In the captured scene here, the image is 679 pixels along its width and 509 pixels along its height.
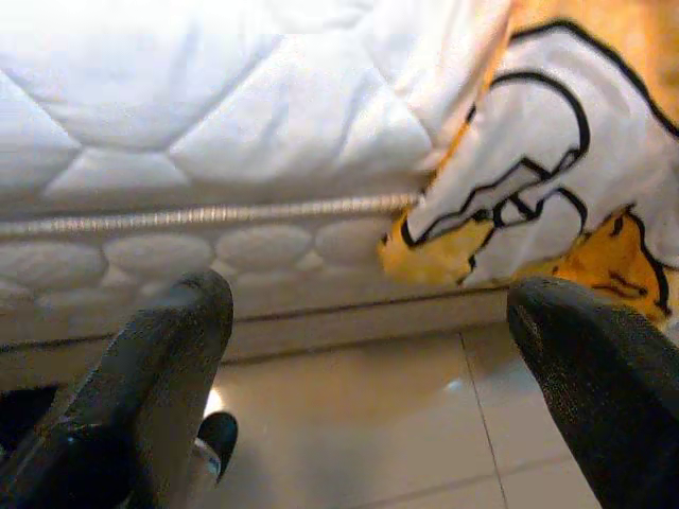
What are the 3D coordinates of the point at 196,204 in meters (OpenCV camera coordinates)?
(-0.085, -0.029, 0.256)

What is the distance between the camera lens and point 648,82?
10.59 inches

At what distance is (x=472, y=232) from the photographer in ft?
1.06

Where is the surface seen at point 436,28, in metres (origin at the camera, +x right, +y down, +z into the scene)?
(0.057, -0.131, 0.249)

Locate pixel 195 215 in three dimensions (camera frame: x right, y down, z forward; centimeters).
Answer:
(-8.7, -2.2, 26.3)

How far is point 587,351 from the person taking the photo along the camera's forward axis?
0.07 meters

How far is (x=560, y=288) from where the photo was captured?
8.7cm

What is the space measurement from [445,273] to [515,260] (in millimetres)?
68

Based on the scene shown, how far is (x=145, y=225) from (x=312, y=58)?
0.452 ft

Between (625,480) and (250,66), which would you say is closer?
(625,480)

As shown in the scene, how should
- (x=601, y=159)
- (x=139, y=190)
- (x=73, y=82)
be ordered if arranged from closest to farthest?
(x=73, y=82), (x=139, y=190), (x=601, y=159)

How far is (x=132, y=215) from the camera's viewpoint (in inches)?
9.96

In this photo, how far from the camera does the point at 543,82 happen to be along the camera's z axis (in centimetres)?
25.2

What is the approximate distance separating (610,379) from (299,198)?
0.728ft

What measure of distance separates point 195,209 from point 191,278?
0.595ft

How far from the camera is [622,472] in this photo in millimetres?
68

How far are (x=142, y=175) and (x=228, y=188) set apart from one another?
0.05m

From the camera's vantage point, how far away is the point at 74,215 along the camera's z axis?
0.797ft

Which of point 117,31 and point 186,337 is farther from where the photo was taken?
point 117,31

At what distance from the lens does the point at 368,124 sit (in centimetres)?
25.1

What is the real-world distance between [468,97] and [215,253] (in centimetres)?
19.6

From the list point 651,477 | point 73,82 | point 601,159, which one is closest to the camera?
point 651,477
